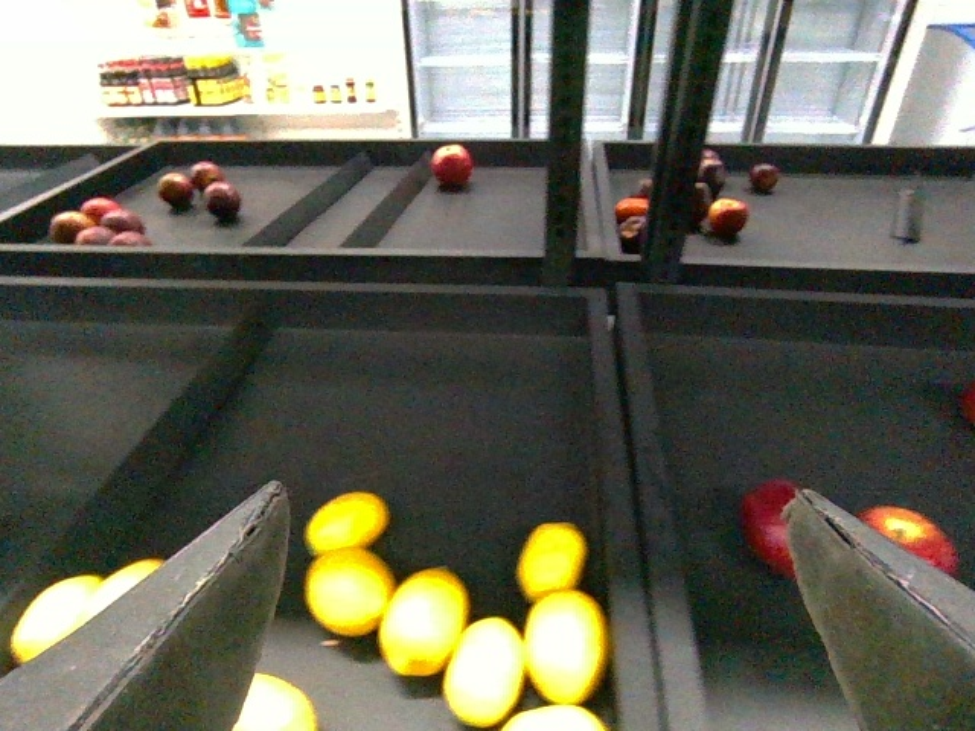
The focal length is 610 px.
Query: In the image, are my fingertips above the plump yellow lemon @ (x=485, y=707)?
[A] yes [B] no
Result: A
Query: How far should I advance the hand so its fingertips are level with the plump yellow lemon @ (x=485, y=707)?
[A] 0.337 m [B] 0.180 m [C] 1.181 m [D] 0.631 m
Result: B
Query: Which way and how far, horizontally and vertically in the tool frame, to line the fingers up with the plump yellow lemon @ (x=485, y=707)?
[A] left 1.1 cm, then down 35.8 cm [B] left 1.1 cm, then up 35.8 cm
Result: A
